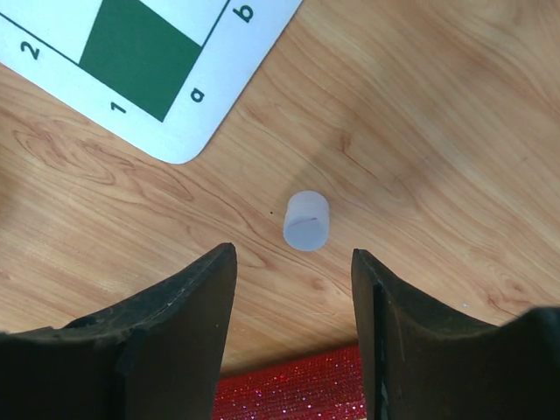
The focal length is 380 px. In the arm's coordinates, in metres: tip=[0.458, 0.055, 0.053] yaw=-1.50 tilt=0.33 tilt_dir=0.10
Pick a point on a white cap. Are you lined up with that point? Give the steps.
White cap: at (306, 216)
Where the gripper would land: (293, 233)
Gap right in the picture ≈ 0.005 m
Gap up in the picture ≈ 0.007 m
Picture right, in the arm's axes = (cos(yaw), sin(yaw)) = (cos(-1.50), sin(-1.50)) = (0.071, -0.997)
Picture up, in the arm's axes = (-sin(yaw), cos(yaw)) = (0.997, 0.071)
Move = gap right × picture right + gap up × picture up = 0.005 × (0.071, -0.997) + 0.007 × (0.997, 0.071) = (0.007, -0.004) m
Goal = tip + move = (0.458, 0.055) + (0.007, -0.004) = (0.465, 0.051) m
Length of the move = √(0.007² + (-0.004)²) = 0.008 m
Lined up (within 0.02 m)? 0.008 < 0.02, so yes
